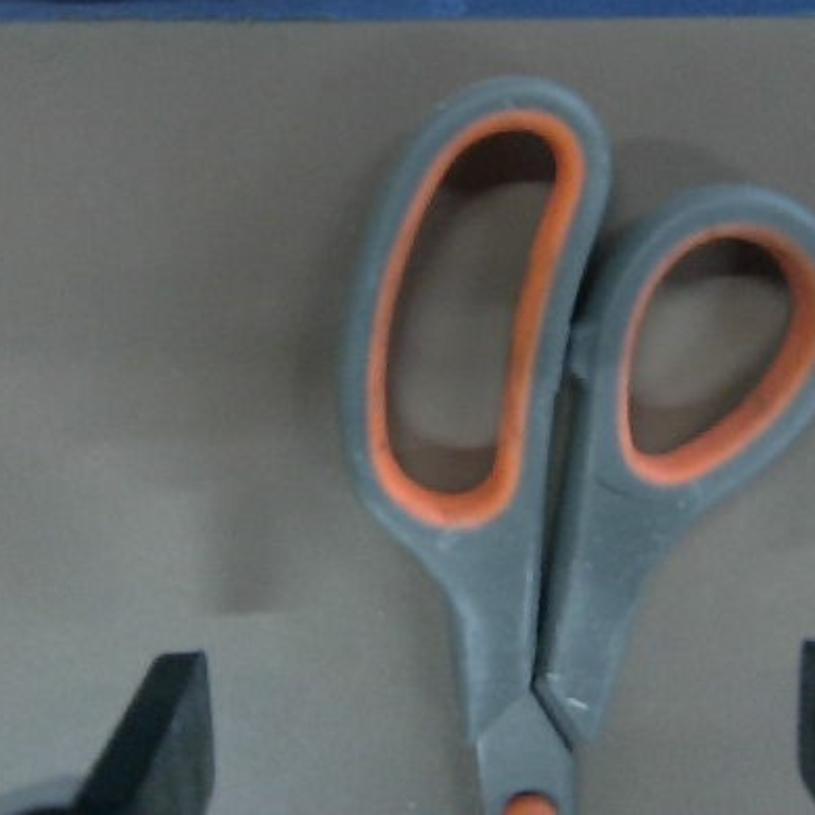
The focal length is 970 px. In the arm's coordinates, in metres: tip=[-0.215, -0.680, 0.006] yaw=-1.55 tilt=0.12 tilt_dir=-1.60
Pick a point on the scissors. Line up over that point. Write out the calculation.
Scissors: pixel (548, 607)
Spot straight below the gripper: (498, 666)
Offset right in the image ≈ 0.008 m
Offset up in the image ≈ 0.011 m
Image right, in the arm's axes = (cos(yaw), sin(yaw)) = (cos(-1.55), sin(-1.55)) = (0.021, -1.000)
Image up, in the arm's axes = (-sin(yaw), cos(yaw)) = (1.000, 0.021)
Move = offset right * image right + offset up * image up = 0.008 * (0.021, -1.000) + 0.011 * (1.000, 0.021) = (0.011, -0.008) m
Goal = tip + move = (-0.215, -0.680) + (0.011, -0.008) = (-0.204, -0.688) m
Distance to move = sqrt(0.011^2 + (-0.008)^2) = 0.014 m
Already lined up (within 0.02 m)? 0.014 < 0.02, so yes
